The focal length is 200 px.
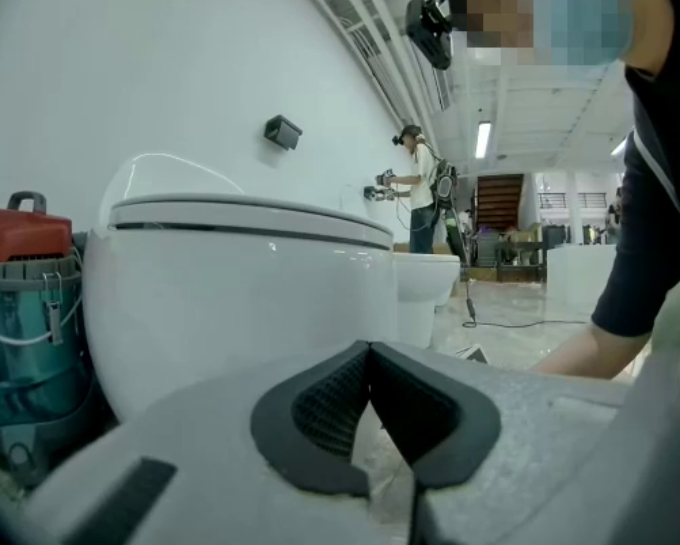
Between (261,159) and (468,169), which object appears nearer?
(261,159)

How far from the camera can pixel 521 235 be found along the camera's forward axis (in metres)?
3.487

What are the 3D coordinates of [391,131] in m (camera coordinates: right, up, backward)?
(0.680, 1.971, -2.381)

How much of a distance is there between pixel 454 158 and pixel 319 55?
4072 millimetres

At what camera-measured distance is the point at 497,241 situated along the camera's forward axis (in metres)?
3.954

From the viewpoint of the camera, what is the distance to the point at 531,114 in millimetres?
1876

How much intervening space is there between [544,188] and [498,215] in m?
1.469

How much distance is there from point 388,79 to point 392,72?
18.6 centimetres

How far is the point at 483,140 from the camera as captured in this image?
2.560 meters

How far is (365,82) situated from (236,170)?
2.003m

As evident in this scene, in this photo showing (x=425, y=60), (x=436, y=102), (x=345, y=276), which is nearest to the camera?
(x=345, y=276)

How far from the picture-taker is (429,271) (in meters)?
0.784

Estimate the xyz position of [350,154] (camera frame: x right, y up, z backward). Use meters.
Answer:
(0.073, 1.023, -1.595)

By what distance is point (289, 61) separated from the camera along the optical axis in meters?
0.907

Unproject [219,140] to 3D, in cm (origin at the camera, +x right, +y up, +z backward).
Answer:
(-55.1, 55.2, -73.8)

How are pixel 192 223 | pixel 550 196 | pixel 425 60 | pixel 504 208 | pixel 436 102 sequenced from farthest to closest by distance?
pixel 504 208 > pixel 550 196 > pixel 436 102 > pixel 425 60 > pixel 192 223

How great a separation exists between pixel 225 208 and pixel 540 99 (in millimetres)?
4184

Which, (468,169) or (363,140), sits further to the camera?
(468,169)

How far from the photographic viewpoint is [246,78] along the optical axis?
2.422 ft

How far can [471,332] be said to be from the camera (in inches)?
43.79

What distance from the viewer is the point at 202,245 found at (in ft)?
0.382

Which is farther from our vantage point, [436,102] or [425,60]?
[436,102]
